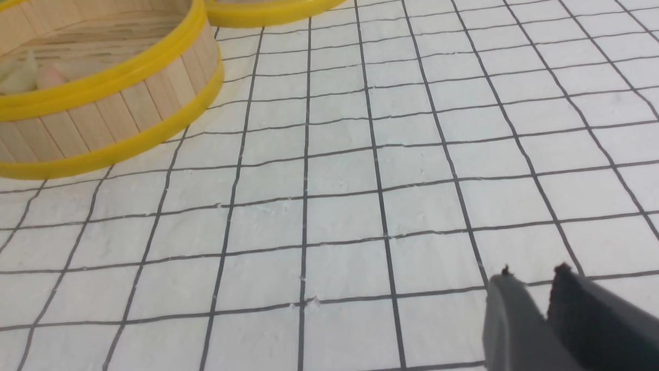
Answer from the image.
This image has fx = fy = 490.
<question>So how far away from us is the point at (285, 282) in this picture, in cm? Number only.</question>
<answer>27.5</answer>
